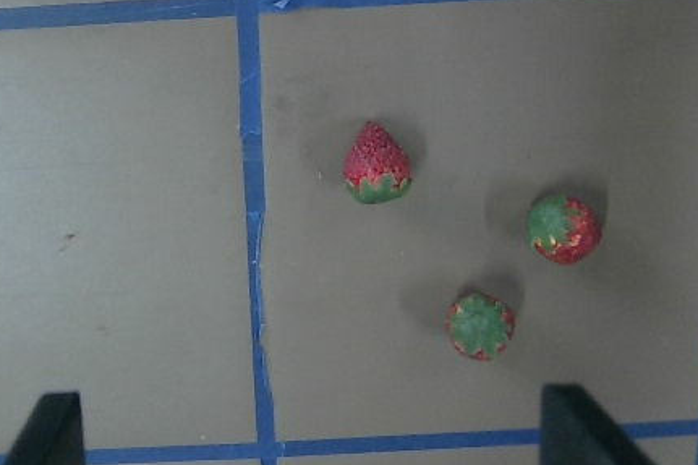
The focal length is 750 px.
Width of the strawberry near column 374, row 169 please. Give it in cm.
roughly 3 cm
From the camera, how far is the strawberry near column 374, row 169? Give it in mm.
roughly 335 mm
